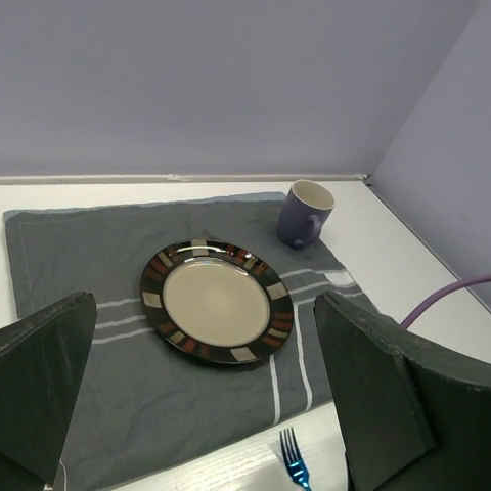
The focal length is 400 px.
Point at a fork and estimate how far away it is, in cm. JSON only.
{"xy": [294, 460], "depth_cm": 45.1}
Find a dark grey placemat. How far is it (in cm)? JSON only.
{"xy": [152, 409], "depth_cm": 44.4}
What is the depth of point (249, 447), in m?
0.450
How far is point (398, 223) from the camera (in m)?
0.902
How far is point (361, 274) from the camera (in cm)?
72.9
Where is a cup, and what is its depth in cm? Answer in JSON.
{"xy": [310, 204], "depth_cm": 70.2}
